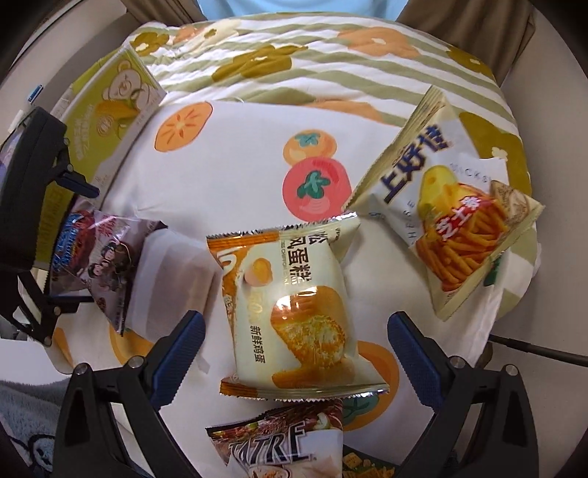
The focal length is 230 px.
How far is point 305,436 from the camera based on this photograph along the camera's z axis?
0.101 metres

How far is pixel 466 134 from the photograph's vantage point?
3.99 inches

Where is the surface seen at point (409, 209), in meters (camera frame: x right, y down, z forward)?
(0.066, -0.023, 0.116)

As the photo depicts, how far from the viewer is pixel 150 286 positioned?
0.477ft

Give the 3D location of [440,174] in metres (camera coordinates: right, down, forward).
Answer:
(0.079, -0.041, 0.099)

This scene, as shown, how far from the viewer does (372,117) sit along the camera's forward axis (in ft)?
1.340

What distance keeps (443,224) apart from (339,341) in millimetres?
81

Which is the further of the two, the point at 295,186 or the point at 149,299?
the point at 295,186

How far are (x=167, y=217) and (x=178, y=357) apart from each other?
0.159 meters

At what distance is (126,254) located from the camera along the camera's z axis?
15.7 centimetres

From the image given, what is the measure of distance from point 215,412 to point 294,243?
0.519 ft

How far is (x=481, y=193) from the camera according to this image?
3.54 inches

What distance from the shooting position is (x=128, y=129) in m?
0.212

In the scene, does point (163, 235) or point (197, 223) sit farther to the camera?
point (197, 223)

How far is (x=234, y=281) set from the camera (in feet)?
0.402

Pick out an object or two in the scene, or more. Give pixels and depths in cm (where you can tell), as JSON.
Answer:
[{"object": "green bear box", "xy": [114, 107]}, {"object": "orange-and-cream chiffon cake packet", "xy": [294, 309], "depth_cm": 11.0}, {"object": "cheese-stick bag", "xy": [452, 210], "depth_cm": 9.4}]

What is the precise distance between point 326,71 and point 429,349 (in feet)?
2.109

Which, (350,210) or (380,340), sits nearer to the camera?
(380,340)
